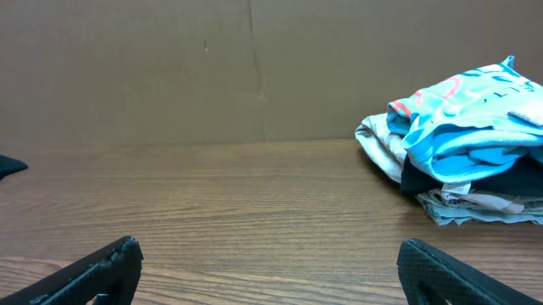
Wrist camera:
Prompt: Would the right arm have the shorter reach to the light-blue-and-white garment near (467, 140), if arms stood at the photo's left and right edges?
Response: Yes.

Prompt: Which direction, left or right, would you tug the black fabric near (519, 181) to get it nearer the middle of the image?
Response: Left.

